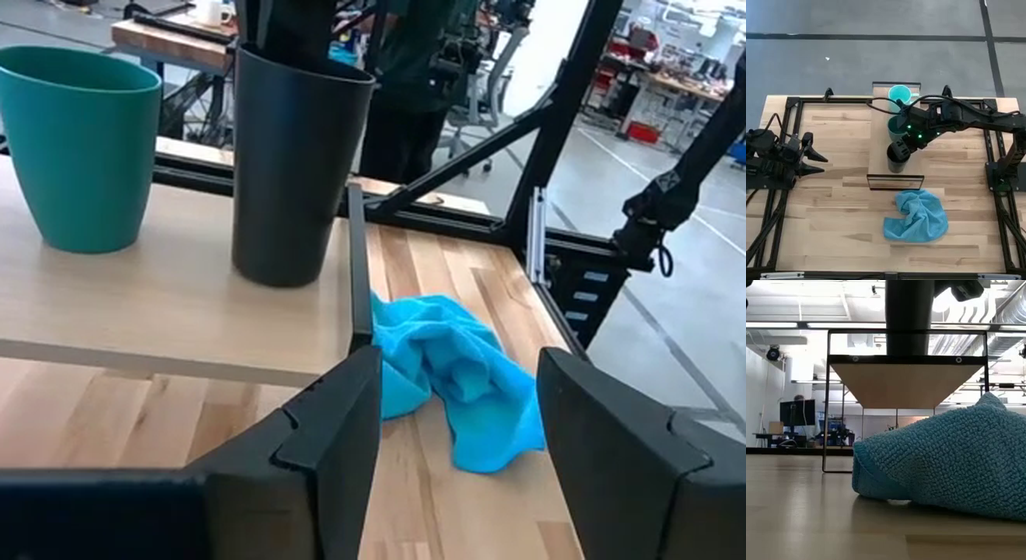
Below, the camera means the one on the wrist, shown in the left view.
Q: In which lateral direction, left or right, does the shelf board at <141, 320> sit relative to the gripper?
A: left
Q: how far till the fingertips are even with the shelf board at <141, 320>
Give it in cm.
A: roughly 14.6 cm
